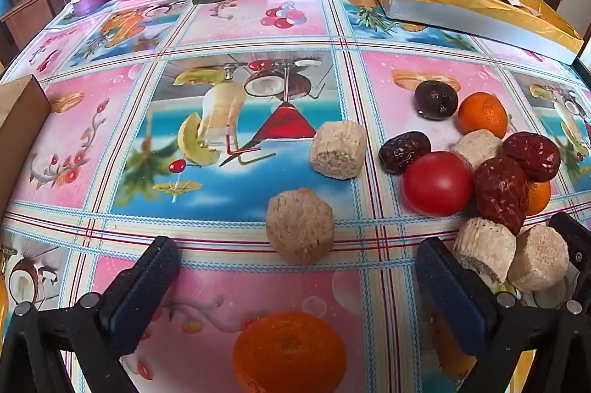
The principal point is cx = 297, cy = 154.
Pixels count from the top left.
Operator: Measured from the camera, what are the coordinates of the dark plum along x forward, y right, z up? Please use metres.
Robot: (0.147, 0.080, 0.032)
Operator: Could you estimate the x, y, z coordinates of the orange mandarin relative to the camera? I'd like them in metres, and the axes are x forward, y right, z up.
Robot: (0.065, -0.003, -0.059)
Operator: Write the position of the beige round cake relative to the camera as x, y, z, in metres, using the axes x forward, y right, z up.
Robot: (0.103, 0.001, -0.026)
